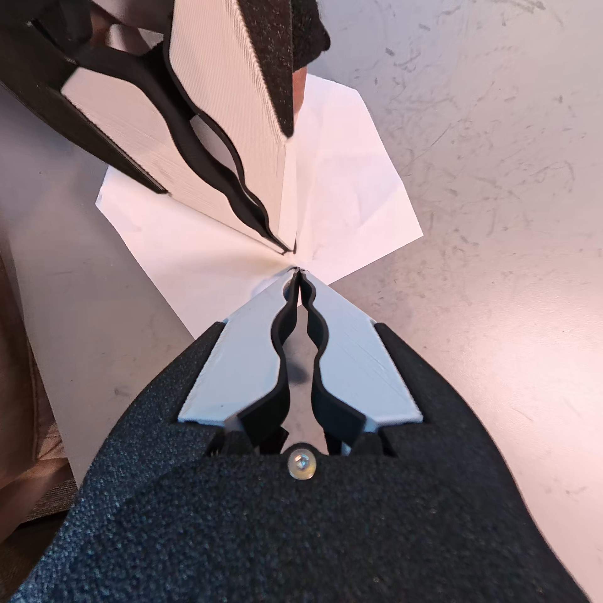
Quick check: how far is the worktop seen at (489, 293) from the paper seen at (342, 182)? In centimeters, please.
10.8cm
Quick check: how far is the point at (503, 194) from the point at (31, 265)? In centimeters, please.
29.1cm
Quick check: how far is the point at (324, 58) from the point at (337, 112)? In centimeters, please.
3.0cm
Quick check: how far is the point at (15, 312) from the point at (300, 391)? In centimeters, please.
19.6cm
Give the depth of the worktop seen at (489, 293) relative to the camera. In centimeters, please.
14.8cm
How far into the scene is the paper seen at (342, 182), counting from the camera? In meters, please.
0.148m
